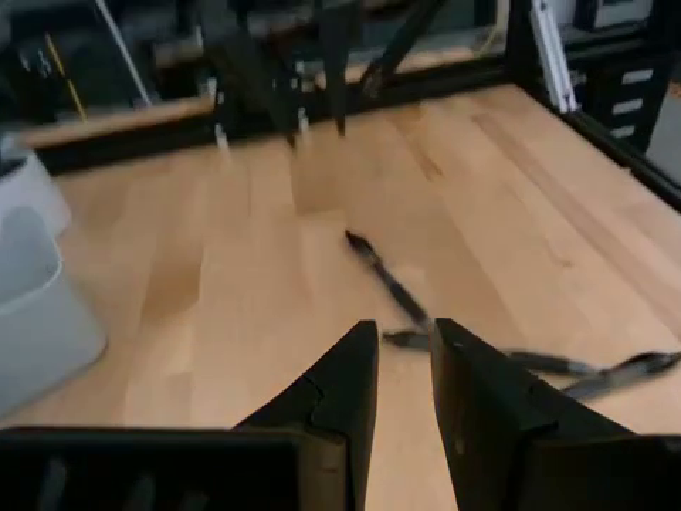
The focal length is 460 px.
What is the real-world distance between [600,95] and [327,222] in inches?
18.99

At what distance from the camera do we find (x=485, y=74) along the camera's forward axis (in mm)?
622

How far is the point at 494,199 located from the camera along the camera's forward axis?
1.432ft

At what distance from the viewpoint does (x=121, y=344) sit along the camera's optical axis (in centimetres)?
36.6

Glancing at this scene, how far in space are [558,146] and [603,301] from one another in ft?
0.756

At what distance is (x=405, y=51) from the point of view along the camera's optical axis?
0.575 m

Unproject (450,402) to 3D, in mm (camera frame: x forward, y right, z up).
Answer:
(84, 20, -27)

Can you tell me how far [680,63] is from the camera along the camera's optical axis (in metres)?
0.635

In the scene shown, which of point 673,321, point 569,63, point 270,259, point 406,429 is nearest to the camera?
point 406,429

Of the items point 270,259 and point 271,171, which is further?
point 271,171

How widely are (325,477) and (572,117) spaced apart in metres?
0.597

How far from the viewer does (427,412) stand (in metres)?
0.283

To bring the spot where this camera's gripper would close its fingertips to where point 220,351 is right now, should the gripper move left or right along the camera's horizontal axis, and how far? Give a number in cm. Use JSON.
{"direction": "left", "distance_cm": 10.5}

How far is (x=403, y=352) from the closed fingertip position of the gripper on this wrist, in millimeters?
218

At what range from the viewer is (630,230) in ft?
1.242

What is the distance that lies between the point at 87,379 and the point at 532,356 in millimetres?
317

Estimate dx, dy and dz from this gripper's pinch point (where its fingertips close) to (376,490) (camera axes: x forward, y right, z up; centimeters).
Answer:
(14.4, 0.4, -11.1)

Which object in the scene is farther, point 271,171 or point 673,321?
point 271,171

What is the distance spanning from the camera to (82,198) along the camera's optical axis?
551 millimetres

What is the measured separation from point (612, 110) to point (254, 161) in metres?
0.529

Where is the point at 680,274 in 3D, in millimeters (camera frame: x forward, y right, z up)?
(335, 260, -15)

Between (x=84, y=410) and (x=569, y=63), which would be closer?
(x=84, y=410)

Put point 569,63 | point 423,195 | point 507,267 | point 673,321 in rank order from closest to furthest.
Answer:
1. point 673,321
2. point 507,267
3. point 423,195
4. point 569,63

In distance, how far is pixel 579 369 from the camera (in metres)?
0.283

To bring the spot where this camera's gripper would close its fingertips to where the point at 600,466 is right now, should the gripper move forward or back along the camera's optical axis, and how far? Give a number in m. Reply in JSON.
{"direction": "back", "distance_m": 0.068}

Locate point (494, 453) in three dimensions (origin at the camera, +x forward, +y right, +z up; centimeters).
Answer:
(6.5, 2.2, -2.9)

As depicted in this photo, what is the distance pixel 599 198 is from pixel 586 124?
0.146 meters
